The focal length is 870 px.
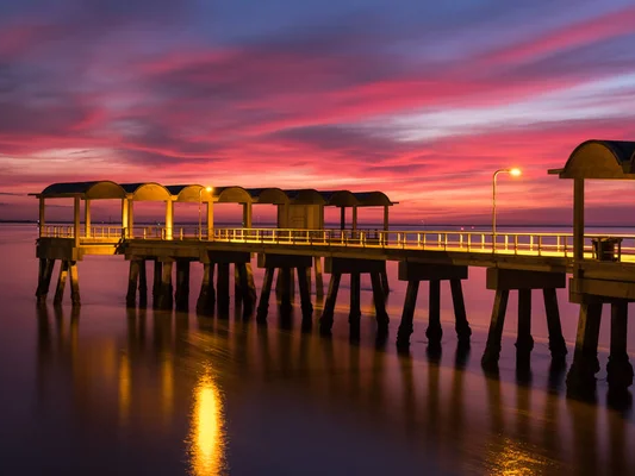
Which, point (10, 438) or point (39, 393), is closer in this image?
point (10, 438)

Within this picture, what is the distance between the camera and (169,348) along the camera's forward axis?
40105 millimetres

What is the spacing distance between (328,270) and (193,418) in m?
17.7

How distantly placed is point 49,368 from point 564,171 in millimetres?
22021

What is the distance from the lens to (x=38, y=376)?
34506 mm

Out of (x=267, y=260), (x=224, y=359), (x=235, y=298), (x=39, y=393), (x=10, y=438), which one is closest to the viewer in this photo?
(x=10, y=438)

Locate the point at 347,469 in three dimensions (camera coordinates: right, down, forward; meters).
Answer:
(0.76, 5.90, 22.21)

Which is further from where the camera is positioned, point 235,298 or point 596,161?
point 235,298

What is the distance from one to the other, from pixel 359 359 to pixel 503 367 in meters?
5.93

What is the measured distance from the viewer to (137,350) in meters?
39.7

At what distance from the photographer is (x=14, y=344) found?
1674 inches

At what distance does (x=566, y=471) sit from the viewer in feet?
71.7

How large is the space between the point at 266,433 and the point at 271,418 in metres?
1.57

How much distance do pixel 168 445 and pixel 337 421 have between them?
529 cm

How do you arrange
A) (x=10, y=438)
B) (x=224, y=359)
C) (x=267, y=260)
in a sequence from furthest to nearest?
1. (x=267, y=260)
2. (x=224, y=359)
3. (x=10, y=438)

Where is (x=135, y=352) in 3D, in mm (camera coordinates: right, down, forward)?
(-8165, 5150, 39113)

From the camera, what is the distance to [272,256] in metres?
48.6

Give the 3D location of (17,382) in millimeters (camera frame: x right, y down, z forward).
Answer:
(-11437, 5515, 33290)

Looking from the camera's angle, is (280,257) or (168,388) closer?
(168,388)

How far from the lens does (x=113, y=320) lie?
2000 inches

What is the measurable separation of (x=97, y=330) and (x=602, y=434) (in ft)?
96.8

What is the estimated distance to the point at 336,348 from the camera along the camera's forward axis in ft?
130

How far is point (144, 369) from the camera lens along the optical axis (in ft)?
116
